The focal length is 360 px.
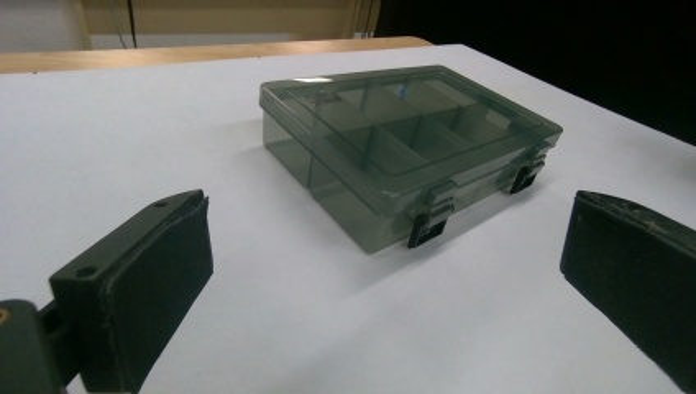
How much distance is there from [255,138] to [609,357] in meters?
0.256

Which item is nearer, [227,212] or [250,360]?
[250,360]

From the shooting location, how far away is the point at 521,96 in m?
0.475

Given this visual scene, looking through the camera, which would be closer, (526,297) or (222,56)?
(526,297)

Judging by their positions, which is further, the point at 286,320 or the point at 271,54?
the point at 271,54

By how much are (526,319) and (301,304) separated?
119 mm

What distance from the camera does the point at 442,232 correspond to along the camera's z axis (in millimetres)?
228

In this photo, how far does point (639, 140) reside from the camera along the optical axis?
1.402 feet

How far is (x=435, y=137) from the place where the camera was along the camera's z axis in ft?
0.808

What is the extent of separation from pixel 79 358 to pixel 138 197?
0.544ft

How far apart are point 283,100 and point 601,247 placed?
19.4 centimetres

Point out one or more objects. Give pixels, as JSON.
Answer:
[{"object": "box", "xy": [411, 148]}]

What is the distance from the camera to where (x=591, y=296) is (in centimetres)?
8.7

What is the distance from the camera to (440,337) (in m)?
0.171

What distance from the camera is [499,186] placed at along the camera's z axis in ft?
0.900

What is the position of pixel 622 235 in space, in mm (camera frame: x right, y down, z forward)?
(60, 8, 77)

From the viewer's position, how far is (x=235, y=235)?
195 millimetres

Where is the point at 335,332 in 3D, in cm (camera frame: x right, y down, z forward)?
(-0.6, 6.2, 16.2)
